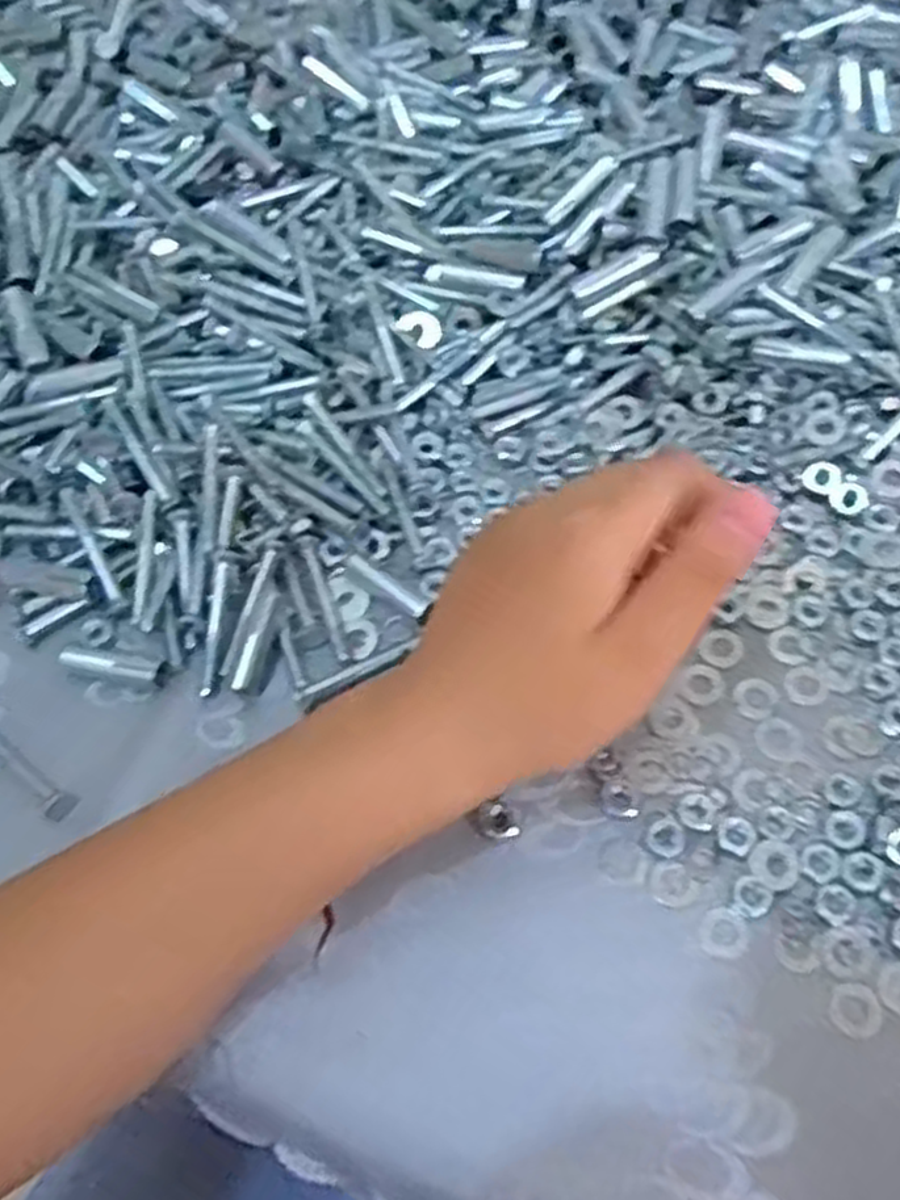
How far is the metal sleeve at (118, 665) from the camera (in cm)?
37.6
